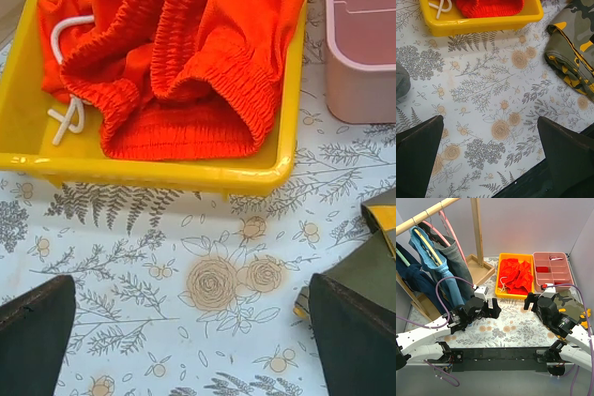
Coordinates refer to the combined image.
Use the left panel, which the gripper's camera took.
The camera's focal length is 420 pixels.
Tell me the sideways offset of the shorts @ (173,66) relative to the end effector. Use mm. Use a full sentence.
Measured sideways from the fingers, the position of the shorts @ (173,66) is 17 mm to the left.
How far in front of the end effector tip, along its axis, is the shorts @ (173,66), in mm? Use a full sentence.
The fingertips would draw level with the shorts @ (173,66) after a forward move of 242 mm.
